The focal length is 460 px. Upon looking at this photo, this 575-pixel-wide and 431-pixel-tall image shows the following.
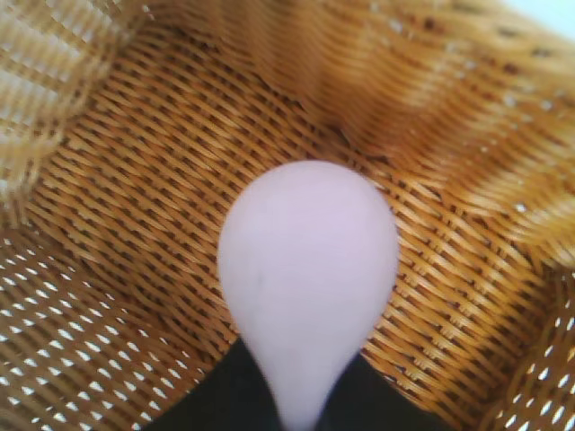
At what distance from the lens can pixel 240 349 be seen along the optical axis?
88mm

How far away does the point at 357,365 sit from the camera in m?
0.08

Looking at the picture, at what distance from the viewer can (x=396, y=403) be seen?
0.07 m

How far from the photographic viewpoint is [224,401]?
2.78 inches

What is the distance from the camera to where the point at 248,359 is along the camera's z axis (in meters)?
0.09

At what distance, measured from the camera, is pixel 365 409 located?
69 millimetres

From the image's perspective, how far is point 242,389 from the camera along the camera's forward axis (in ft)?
0.25

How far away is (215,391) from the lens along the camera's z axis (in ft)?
0.24
